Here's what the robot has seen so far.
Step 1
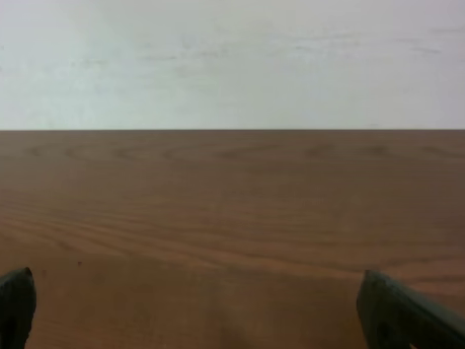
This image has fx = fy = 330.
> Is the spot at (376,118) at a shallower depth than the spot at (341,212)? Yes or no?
No
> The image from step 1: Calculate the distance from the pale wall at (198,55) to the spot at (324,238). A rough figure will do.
About 38 cm
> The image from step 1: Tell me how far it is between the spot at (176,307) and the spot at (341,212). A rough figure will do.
About 22 cm
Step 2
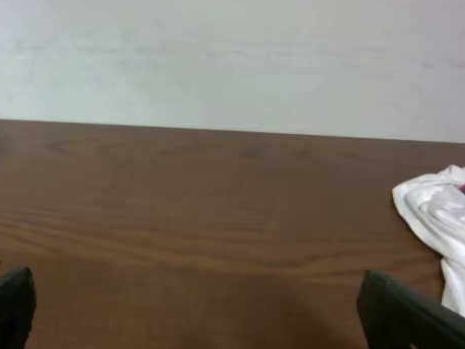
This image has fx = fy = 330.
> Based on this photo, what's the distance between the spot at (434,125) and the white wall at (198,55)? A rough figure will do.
About 42 cm
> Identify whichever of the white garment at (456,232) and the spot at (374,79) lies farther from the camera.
The spot at (374,79)
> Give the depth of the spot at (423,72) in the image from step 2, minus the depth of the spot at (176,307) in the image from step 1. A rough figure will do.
27 cm
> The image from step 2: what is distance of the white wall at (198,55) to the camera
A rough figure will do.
About 56 cm
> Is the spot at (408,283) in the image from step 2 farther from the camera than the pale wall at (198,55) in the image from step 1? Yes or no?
No
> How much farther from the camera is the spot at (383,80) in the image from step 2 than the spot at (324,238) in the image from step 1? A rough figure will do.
21 cm
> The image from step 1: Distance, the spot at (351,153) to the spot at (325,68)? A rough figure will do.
About 14 cm
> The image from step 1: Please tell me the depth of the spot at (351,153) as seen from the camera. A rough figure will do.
About 52 cm
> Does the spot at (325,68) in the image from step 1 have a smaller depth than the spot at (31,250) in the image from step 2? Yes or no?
No
